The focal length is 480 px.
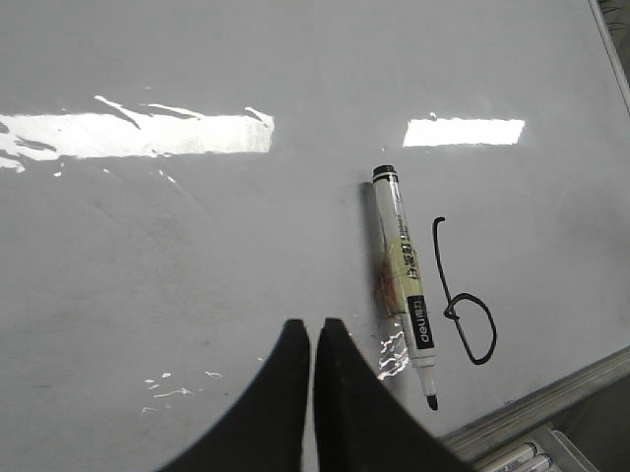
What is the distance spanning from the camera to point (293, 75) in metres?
0.286

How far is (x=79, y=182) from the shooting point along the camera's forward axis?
21.1 cm

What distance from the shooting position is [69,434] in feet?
0.609

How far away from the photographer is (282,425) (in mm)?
71

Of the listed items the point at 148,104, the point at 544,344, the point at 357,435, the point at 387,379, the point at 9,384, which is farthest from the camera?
the point at 544,344

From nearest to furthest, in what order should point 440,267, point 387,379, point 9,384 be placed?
point 9,384 < point 387,379 < point 440,267

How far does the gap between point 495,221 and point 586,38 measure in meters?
0.301

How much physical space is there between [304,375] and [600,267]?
1.323 ft

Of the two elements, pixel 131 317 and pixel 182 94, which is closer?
pixel 131 317

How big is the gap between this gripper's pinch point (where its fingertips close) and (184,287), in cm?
12.1

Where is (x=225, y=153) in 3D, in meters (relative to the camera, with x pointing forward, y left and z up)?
(0.250, 0.046, 0.032)

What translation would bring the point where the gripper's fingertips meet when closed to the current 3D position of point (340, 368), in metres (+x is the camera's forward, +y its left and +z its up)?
(-0.028, -0.005, 0.005)

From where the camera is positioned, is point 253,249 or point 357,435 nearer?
point 357,435

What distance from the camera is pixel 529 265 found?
1.172 ft

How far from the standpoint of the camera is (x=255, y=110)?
0.871 feet

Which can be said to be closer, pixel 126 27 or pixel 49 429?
pixel 49 429

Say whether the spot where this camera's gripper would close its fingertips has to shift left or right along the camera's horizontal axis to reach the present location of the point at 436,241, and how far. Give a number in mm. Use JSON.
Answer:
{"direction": "right", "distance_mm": 78}

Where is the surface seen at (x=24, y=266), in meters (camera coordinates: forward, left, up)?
(0.192, 0.114, -0.020)

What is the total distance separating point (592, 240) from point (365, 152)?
0.239 meters

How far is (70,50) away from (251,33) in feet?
0.318

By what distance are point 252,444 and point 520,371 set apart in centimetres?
30.8

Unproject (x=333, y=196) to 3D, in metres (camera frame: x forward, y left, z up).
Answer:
(0.277, -0.010, 0.012)

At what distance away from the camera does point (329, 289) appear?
0.261 meters

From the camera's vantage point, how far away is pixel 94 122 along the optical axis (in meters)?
0.220

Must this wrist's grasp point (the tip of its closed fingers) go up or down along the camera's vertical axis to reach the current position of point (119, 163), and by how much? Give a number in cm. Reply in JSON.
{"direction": "up", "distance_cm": 5.7}

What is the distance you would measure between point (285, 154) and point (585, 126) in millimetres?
328

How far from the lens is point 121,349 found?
0.202m
